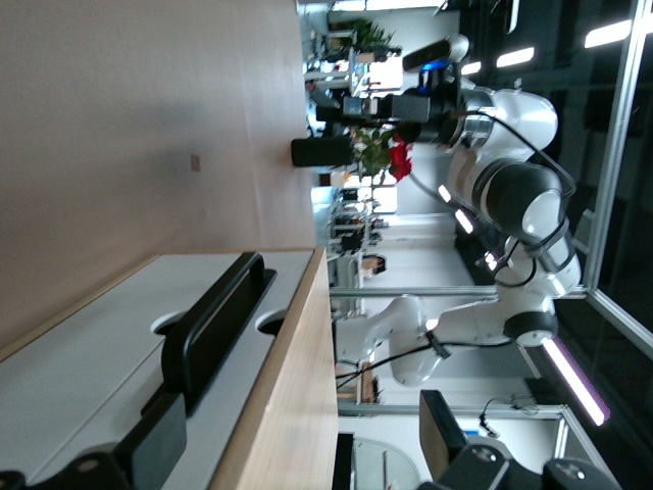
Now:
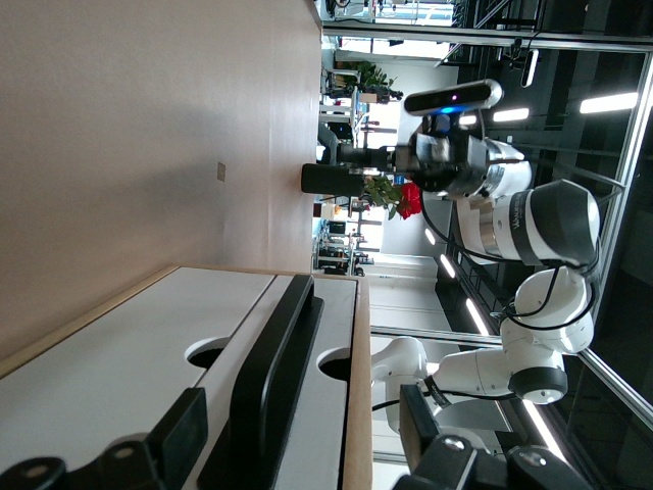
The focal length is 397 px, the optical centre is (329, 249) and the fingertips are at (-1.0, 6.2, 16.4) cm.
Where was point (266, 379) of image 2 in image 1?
[187, 336]
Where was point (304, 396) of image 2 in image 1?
[236, 350]
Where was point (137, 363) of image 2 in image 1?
[112, 338]
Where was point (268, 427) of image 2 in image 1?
[194, 371]
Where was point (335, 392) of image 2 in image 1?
[262, 344]
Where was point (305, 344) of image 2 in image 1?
[249, 309]
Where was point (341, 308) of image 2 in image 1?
[291, 277]
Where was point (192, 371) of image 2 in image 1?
[155, 339]
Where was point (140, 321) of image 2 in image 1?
[119, 304]
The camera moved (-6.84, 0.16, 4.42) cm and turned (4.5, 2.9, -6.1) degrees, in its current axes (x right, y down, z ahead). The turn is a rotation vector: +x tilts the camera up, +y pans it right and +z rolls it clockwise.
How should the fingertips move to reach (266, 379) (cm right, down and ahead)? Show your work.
In image 1: (187, 336)
Lens distortion: small
Without the rotation = (187, 336) rotated by (-4.5, -2.9, 6.1) degrees = (150, 354)
Parallax in x = 150 − 266 = -116 px
Pixels from centre = 150 − 329 = -179 px
Depth = (focal length × move right − pixels from centre × move ahead) ÷ parallax = (397 × (-6.84) − (-179) × 4.42) ÷ (-116) = (-2715.48 − (-791.18)) ÷ (-116) = -1924.3 ÷ (-116) = 16.6 cm
Right of the camera = (x − centre x) × depth ÷ focal length = (266 − 329) × 16.6 ÷ 397 = -2.6 cm
Down from the camera = (y − centre y) × depth ÷ focal length = (379 − 249) × 16.6 ÷ 397 = 5.4 cm
From the fingertips = (right, down, depth) − fingertips = (-2.6, 5.4, 16.6) − (-1.0, 6.2, 16.4) = (-1.6, -0.8, 0.2) cm
Would the fingertips close on that exact spot? yes
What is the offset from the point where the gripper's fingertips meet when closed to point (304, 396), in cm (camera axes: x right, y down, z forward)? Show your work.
In image 1: (236, 350)
Lens distortion: small
Without the rotation = (236, 350) rotated by (-4.5, -2.9, 6.1) degrees = (200, 374)
Parallax in x = 200 − 304 = -104 px
Pixels from centre = 200 − 329 = -129 px
Depth = (focal length × move right − pixels from centre × move ahead) ÷ parallax = (397 × (-6.84) − (-129) × 4.42) ÷ (-104) = (-2715.48 − (-570.18)) ÷ (-104) = -2145.3 ÷ (-104) = 20.6 cm
Right of the camera = (x − centre x) × depth ÷ focal length = (304 − 329) × 20.6 ÷ 397 = -1.3 cm
Down from the camera = (y − centre y) × depth ÷ focal length = (396 − 249) × 20.6 ÷ 397 = 7.6 cm
From the fingertips = (right, down, depth) − fingertips = (-1.3, 7.6, 20.6) − (-1.0, 6.2, 16.4) = (-0.3, 1.4, 4.2) cm
Would the fingertips close on that exact spot? no
